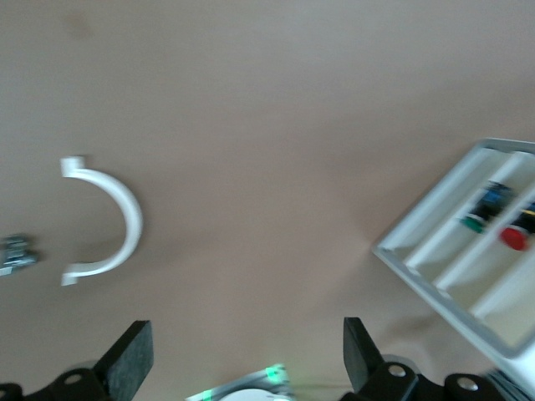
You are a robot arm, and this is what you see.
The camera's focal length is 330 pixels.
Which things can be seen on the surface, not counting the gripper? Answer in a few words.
White curved handle, small metallic object, divided tray with two dark items, partly visible device with green lights
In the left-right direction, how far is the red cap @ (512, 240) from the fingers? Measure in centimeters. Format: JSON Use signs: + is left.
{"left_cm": -33.6}
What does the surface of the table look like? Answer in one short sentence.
It is a mostly plain beige-brown surface with faint, blurry shadows.
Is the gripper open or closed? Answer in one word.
Open
